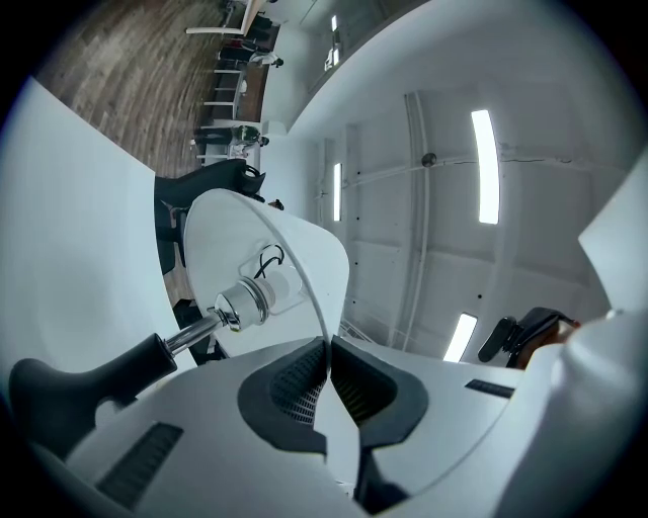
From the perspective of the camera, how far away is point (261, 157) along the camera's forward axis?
3237mm

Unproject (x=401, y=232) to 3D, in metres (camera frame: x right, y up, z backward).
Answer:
(1.364, 0.512, -2.576)

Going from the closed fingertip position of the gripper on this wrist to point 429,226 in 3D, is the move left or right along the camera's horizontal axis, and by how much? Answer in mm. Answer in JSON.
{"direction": "right", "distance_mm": 1687}

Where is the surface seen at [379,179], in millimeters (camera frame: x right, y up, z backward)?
(1084, 1651, -2811)

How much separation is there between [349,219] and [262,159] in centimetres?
265.7

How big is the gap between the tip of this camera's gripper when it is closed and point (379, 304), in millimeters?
3361

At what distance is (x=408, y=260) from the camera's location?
7.899 ft

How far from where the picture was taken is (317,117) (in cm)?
275.2

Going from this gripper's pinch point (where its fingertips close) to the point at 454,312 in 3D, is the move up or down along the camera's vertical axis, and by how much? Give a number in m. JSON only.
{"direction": "down", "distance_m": 0.768}

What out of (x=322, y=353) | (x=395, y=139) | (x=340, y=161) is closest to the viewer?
(x=322, y=353)

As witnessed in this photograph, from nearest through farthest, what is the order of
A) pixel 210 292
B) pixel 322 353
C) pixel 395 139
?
pixel 322 353 → pixel 210 292 → pixel 395 139

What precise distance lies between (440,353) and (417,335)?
543 millimetres

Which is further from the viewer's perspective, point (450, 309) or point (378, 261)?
point (378, 261)

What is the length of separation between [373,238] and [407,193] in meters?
1.151

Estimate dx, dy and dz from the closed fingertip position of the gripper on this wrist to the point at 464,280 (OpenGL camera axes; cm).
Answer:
(205.4, -25.0, -170.5)

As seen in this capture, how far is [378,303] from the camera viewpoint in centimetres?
316.7

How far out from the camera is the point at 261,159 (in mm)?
3252

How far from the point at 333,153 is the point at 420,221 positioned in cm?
283.9

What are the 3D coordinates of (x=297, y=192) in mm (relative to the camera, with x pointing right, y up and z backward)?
(-763, 1810, -3845)

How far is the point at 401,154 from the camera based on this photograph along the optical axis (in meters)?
2.272

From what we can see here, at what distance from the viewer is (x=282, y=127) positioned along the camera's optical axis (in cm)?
326.7

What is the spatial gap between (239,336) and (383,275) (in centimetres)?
311.9

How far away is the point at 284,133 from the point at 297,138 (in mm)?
388

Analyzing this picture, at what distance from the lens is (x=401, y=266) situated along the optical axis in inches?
100.10

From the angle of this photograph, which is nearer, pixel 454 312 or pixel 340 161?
pixel 454 312

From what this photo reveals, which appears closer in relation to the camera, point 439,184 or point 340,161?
point 439,184

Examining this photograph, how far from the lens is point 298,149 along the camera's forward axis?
3.606 meters
